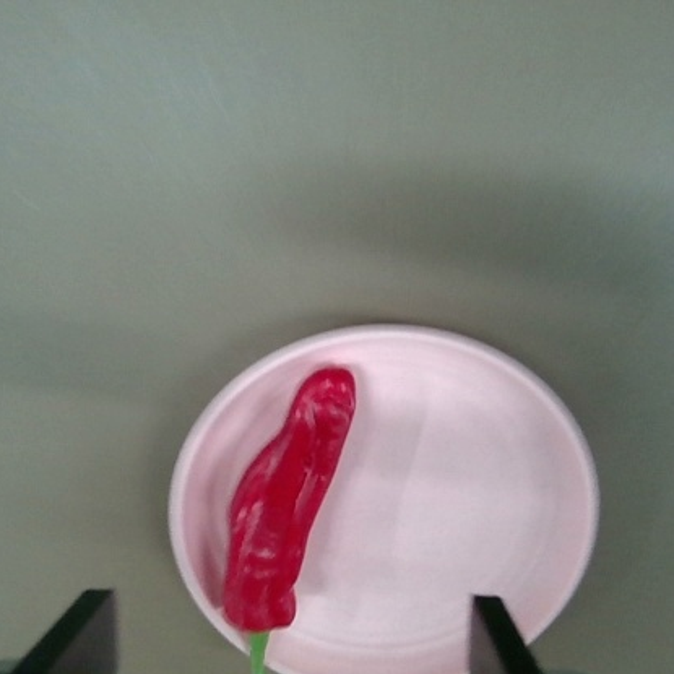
Q1. Tell me the along-axis distance from the gripper's tips to the pink plate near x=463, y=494. Tell me briefly.
A1. About 0.142m, forward only.

Q2. Which vertical adjustment, up or down in the camera picture, aims the jaws straight at the red chili pepper? Tell me briefly.
A2. In the picture, up.

Q3. The pink plate right of the gripper? Answer yes or no.
A3. yes

Q4. Forward gap along the tool axis between gripper tips and the red chili pepper? Tell me briefly.
A4. About 0.120m.

